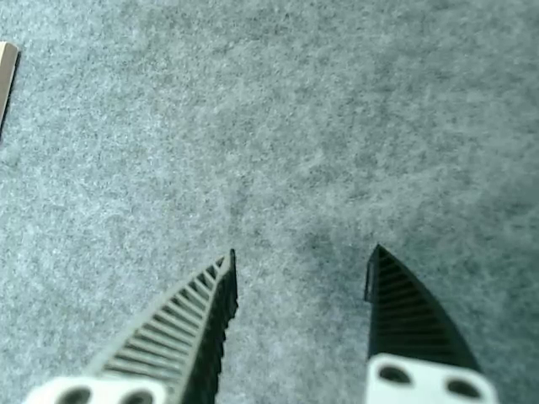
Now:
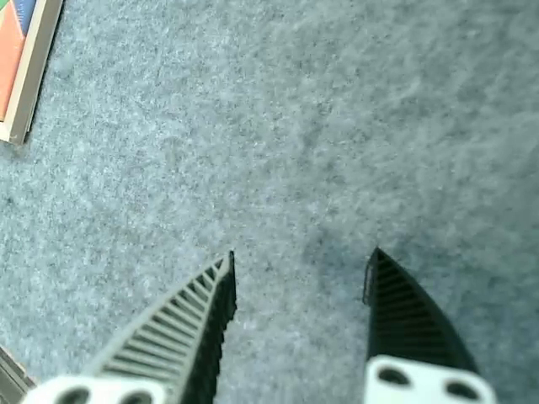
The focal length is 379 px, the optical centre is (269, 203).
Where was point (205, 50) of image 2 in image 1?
[140, 134]
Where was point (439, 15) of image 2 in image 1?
[331, 96]
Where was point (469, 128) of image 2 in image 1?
[367, 190]
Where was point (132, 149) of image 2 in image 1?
[78, 229]
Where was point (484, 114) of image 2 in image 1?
[377, 177]
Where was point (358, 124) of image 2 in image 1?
[277, 192]
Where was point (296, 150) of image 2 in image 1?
[226, 219]
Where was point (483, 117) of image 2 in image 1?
[377, 180]
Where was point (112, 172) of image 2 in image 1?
[60, 253]
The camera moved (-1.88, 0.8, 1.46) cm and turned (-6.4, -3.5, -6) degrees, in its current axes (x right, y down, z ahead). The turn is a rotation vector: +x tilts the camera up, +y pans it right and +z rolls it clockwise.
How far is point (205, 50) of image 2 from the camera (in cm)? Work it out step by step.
In image 1: (140, 134)
Lens distortion: small
Corrected for the turn = (140, 134) rotated by (6.4, 3.5, 6) degrees = (172, 79)
Shift in x = 172 − 205 = -33 px
Pixels from centre = 172 − 269 = -97 px
Depth = (focal length × move right − pixels from centre × move ahead) ÷ shift = (379 × (-1.88) − (-97) × 1.46) ÷ (-33) = (-712.52 − (-141.62)) ÷ (-33) = -570.9 ÷ (-33) = 17.3 cm
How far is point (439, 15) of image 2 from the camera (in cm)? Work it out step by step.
In image 1: (331, 96)
Lens distortion: small
Corrected for the turn = (331, 96) rotated by (6.4, 3.5, 6) degrees = (372, 56)
Shift in x = 372 − 439 = -67 px
Pixels from centre = 372 − 269 = 103 px
Depth = (focal length × move right − pixels from centre × move ahead) ÷ shift = (379 × (-1.88) − 103 × 1.46) ÷ (-67) = (-712.52 − 150.38) ÷ (-67) = -862.9 ÷ (-67) = 12.9 cm
